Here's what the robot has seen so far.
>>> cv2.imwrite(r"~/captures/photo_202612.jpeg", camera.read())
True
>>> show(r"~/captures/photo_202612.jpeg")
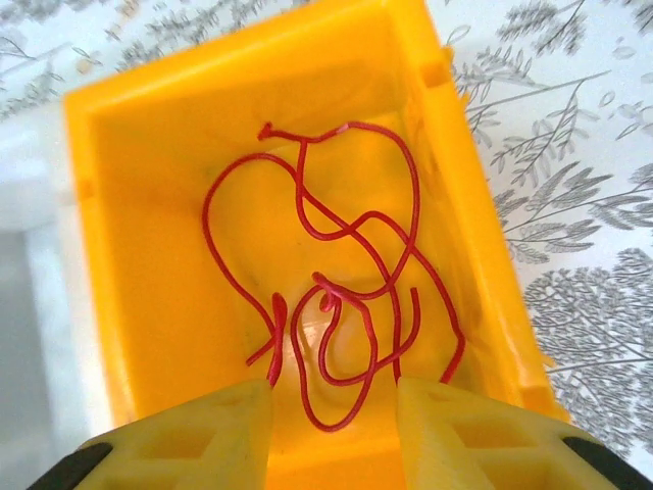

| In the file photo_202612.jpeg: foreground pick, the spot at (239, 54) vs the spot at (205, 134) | The spot at (239, 54). |
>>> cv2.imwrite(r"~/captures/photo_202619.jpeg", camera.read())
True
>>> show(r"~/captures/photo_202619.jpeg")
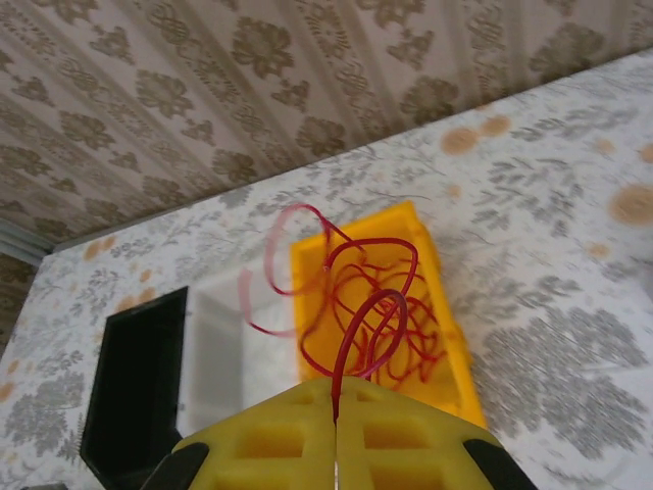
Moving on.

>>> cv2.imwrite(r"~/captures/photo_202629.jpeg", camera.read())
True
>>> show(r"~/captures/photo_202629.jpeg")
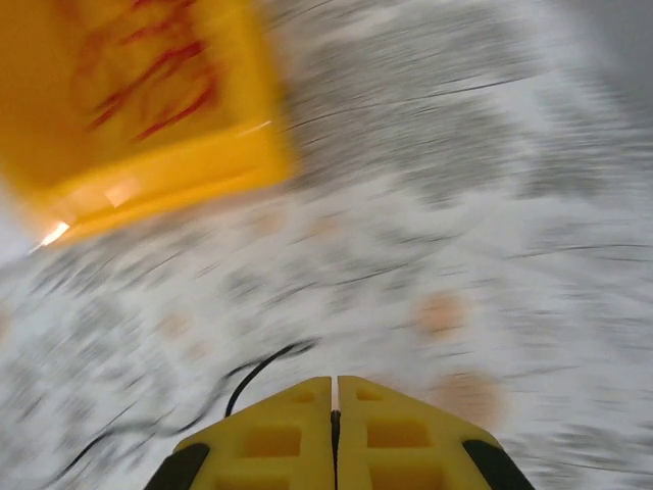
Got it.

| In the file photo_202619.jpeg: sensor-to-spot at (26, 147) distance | 56 cm. |
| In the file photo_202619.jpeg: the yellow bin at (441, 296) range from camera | 29 cm. |
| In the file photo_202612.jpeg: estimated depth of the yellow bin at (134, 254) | 13 cm. |
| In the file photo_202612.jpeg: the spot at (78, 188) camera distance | 13 cm. |
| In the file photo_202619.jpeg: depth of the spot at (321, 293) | 37 cm. |
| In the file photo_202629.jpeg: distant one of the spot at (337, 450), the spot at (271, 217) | The spot at (271, 217). |
